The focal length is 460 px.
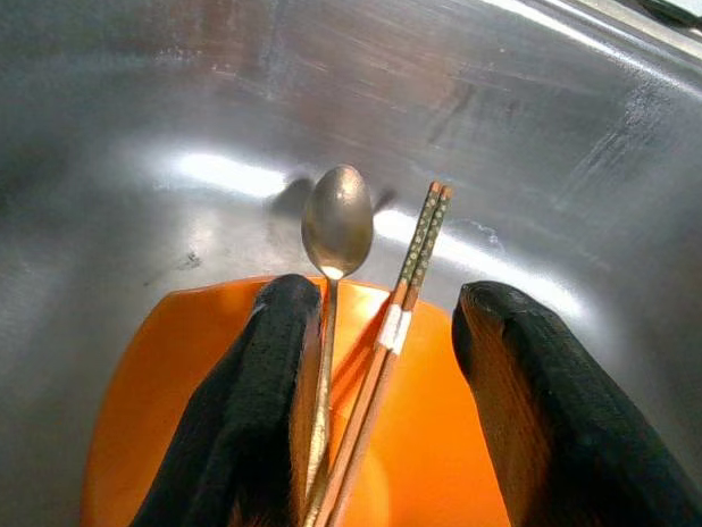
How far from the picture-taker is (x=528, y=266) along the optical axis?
1.180ft

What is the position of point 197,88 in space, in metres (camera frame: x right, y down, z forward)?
(-0.091, -0.104, 0.266)

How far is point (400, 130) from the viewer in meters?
0.29

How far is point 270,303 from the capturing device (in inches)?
3.26

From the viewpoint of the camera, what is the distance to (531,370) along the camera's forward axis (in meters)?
0.07

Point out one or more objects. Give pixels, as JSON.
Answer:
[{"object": "metal spoon", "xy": [333, 256]}]

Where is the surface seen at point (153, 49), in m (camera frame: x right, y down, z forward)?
(-0.105, -0.114, 0.239)

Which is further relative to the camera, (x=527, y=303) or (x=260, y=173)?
(x=260, y=173)

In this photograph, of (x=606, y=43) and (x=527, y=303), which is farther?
(x=606, y=43)

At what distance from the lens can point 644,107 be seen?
27.4cm

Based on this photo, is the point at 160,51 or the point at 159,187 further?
the point at 159,187

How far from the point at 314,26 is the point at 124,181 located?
14.0 cm

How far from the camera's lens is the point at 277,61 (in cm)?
26.3

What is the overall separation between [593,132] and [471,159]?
77 mm

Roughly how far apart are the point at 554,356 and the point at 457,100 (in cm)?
24.0

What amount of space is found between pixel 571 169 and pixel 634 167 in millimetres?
39

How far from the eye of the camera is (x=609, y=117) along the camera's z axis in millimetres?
279

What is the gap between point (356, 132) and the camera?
295 mm
